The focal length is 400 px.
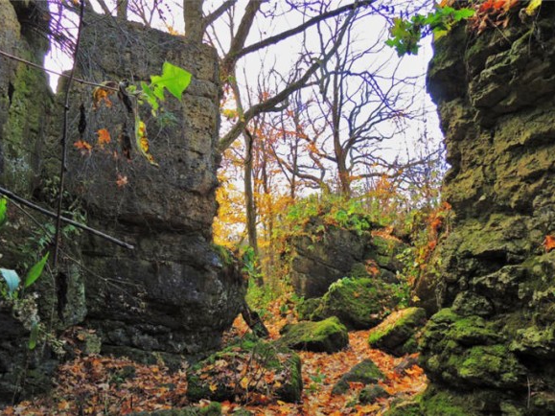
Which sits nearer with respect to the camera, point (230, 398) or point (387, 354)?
point (230, 398)

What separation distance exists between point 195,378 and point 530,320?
12.5 ft

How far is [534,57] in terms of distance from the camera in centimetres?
311

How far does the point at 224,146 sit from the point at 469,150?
274 inches

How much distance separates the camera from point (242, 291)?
8110mm

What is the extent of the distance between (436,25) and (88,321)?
5.84 metres

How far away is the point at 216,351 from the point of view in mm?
7074

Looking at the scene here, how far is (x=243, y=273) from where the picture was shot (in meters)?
8.41

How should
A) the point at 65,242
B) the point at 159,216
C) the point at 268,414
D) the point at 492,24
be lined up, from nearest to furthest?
the point at 492,24
the point at 268,414
the point at 65,242
the point at 159,216

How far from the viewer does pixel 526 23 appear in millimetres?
3151

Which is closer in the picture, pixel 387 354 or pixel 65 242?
pixel 65 242

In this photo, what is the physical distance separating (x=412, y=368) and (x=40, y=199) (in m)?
5.95

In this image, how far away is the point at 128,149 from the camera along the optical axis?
1794 mm

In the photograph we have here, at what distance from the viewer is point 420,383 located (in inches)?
191

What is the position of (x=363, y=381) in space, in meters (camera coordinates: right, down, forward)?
(1.15, 2.32, 5.35)

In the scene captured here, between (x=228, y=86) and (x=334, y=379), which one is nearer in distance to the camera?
(x=334, y=379)

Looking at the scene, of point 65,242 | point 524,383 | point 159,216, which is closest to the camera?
point 524,383

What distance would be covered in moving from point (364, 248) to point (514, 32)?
394 inches

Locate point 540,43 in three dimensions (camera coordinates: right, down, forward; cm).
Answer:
(199, -125, 305)

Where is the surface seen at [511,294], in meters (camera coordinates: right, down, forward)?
(1.80, 0.67, 3.10)

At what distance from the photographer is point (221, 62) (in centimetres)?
954

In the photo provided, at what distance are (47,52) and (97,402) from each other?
4567mm

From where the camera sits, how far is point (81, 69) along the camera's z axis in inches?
224
